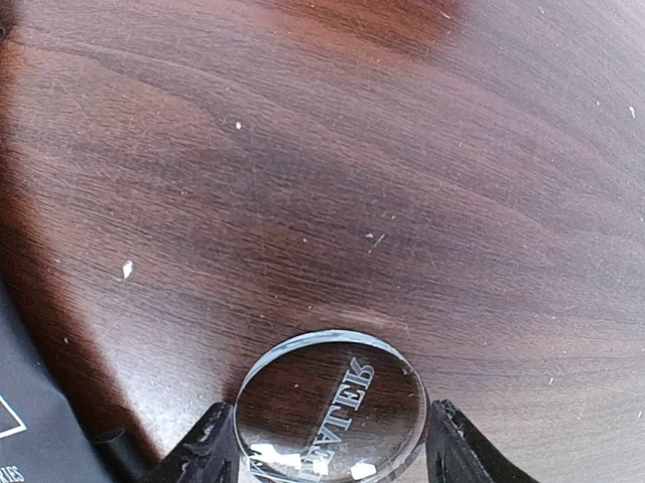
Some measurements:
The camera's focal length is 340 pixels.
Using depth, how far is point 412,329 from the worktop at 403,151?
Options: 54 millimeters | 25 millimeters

54 millimeters

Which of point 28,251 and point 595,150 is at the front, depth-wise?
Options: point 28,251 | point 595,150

point 28,251

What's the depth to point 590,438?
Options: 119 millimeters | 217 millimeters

119 millimeters

